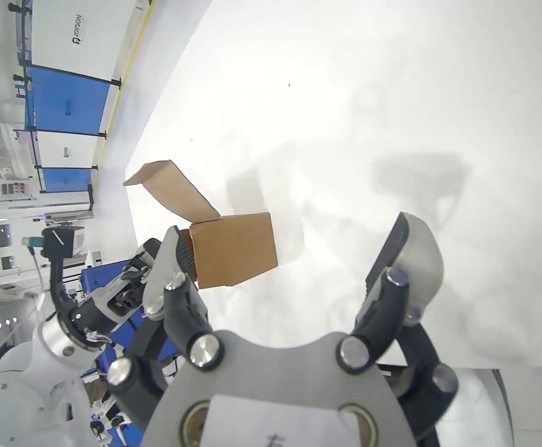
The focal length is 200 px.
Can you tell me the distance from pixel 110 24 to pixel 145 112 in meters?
1.276

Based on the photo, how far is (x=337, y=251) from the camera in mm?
233

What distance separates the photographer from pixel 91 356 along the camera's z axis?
0.216 metres

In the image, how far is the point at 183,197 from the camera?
23.0 centimetres

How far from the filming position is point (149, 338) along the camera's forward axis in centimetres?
7.2

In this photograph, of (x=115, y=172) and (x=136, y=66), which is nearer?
(x=136, y=66)

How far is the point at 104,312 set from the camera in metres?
0.222

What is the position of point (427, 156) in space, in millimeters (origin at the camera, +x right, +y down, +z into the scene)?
(126, -52, 173)

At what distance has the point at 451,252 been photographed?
16.8cm

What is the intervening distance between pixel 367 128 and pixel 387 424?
8.51 inches

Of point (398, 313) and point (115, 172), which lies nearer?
point (398, 313)

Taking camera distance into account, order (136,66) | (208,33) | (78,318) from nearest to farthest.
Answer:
(78,318), (208,33), (136,66)

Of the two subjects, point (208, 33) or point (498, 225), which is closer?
point (498, 225)

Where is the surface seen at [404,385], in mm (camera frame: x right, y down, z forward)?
(42, 58, 67)

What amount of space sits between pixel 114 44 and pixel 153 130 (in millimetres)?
3614

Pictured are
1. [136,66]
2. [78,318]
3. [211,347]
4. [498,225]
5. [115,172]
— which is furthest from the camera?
[115,172]

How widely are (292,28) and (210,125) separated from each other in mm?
201

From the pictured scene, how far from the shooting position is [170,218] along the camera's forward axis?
0.523 m

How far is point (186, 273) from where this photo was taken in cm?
8.6

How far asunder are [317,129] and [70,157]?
5847 mm

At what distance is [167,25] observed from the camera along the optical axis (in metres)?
1.967

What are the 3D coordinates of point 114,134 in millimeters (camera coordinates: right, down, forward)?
(-3098, -1555, 3577)

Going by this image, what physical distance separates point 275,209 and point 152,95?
2.968 metres
